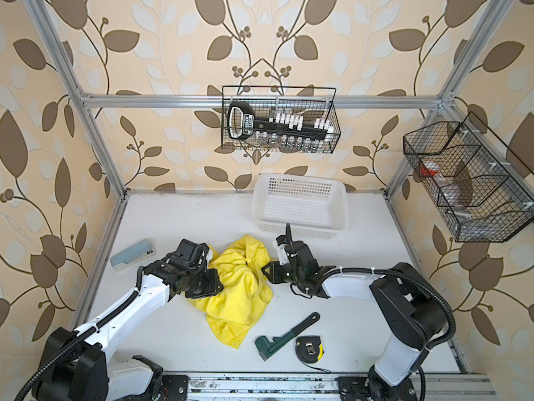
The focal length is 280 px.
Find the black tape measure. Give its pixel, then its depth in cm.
(305, 345), 80.3 cm
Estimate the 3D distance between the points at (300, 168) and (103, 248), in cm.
85.1
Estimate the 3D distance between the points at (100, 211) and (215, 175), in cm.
47.4
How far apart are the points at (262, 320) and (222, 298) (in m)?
0.174
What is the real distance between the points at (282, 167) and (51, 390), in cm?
99.8
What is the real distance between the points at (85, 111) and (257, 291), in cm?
82.1
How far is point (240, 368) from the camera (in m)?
0.796
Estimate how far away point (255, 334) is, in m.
0.855
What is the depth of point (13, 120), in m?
0.690
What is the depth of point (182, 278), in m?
0.608
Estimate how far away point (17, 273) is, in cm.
70.1
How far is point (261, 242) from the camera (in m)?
0.957
